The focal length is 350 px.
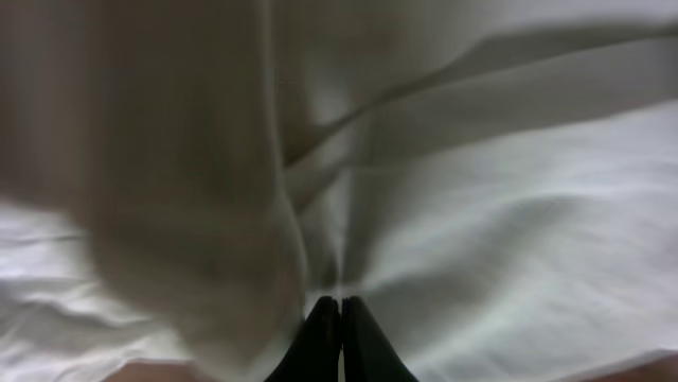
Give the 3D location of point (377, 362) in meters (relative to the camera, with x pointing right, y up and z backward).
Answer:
(0.006, -0.030, -0.059)

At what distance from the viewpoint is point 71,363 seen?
117 millimetres

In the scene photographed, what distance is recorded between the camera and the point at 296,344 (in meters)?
0.066

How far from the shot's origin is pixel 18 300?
102mm

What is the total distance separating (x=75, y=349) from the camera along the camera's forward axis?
0.114m

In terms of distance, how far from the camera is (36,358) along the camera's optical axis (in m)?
0.115

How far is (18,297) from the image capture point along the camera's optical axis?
0.102 m

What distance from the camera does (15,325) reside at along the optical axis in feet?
0.349

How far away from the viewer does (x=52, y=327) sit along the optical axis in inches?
4.24

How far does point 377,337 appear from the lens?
2.68 inches
